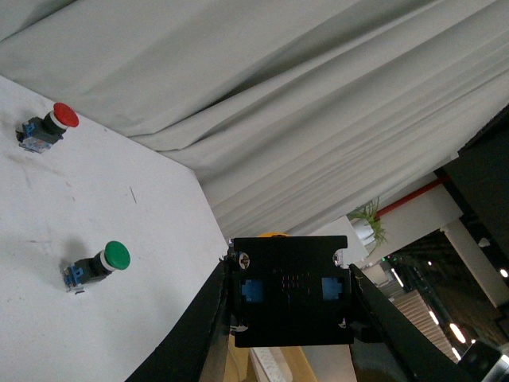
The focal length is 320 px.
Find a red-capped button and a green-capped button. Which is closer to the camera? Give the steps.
Red-capped button: at (66, 115), depth ~ 43.1 cm
Green-capped button: at (117, 256), depth ~ 38.0 cm
Compare the depths: 38.0 < 43.1
Answer: green-capped button
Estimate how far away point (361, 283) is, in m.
0.086
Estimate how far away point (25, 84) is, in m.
0.491
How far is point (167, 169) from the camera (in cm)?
81.3
